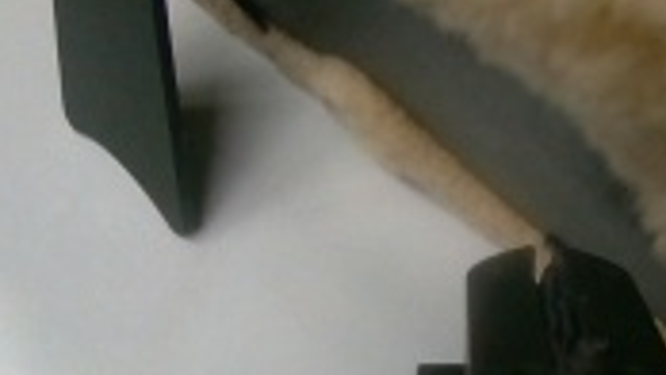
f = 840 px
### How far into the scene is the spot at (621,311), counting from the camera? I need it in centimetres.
8.4 centimetres.

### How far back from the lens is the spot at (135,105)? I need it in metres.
0.181 metres.

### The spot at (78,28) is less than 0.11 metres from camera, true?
No.

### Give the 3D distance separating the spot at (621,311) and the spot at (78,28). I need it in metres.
0.141 metres.

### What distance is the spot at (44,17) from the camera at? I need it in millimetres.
236 millimetres.

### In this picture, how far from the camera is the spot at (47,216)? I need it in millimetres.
196 millimetres.

